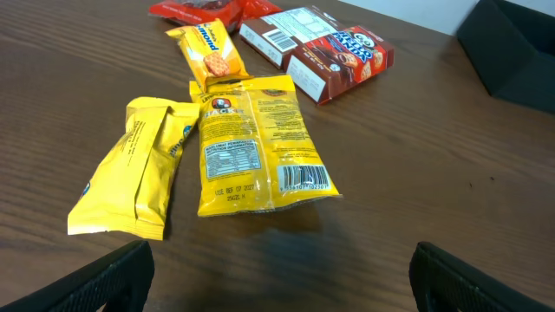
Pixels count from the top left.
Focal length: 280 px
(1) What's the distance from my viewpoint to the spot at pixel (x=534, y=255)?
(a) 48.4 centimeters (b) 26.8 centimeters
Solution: b
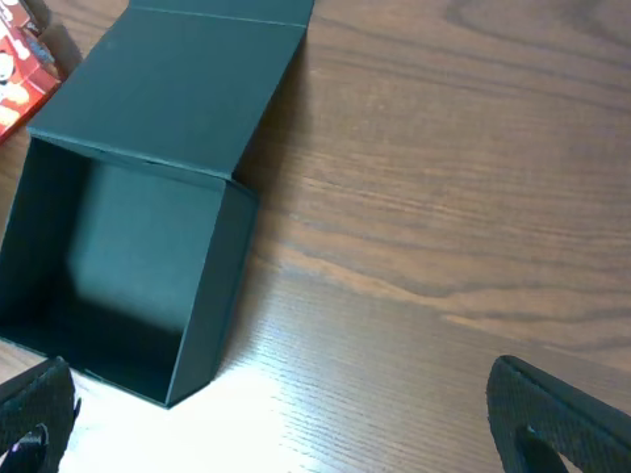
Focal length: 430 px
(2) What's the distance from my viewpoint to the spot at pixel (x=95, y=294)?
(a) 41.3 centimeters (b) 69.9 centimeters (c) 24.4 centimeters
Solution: a
